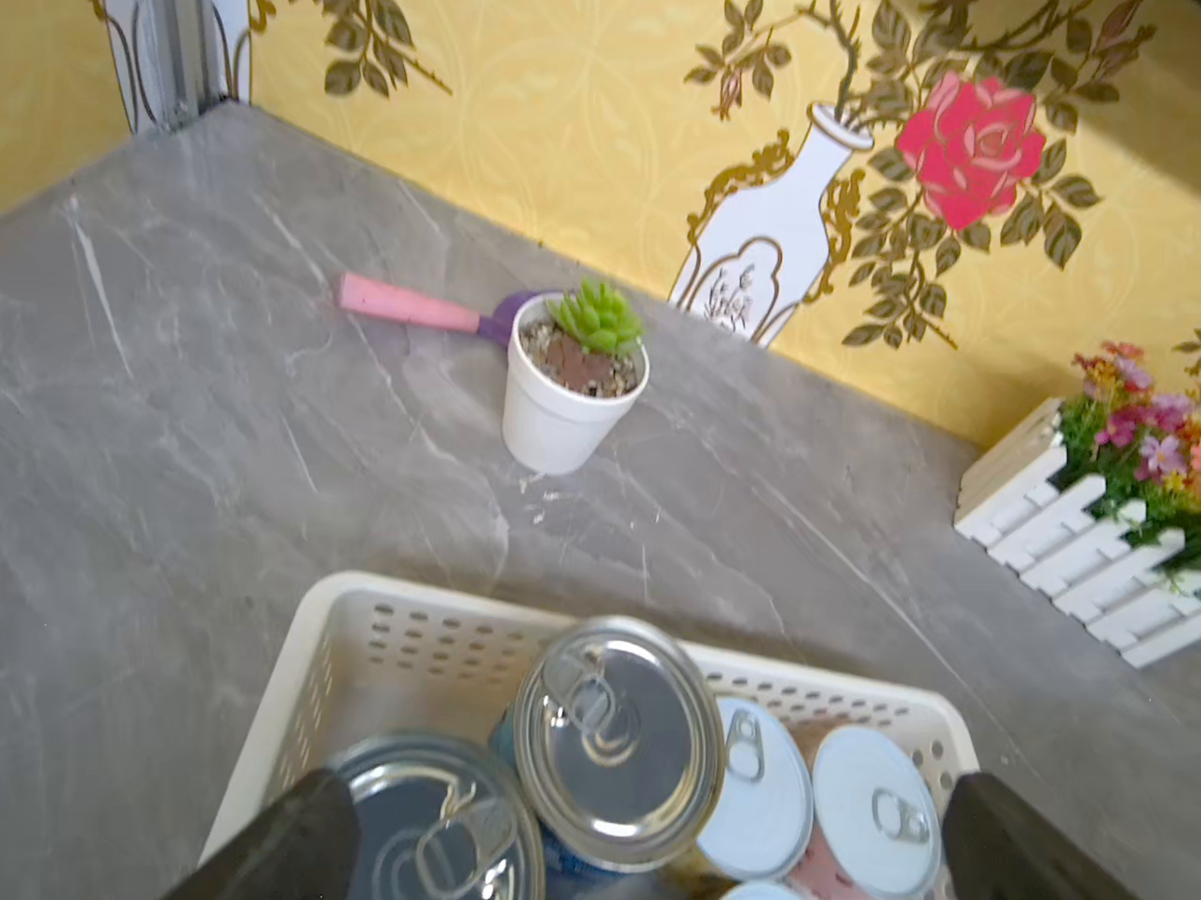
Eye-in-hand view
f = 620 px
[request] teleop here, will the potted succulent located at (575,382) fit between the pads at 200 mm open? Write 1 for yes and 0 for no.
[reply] 1
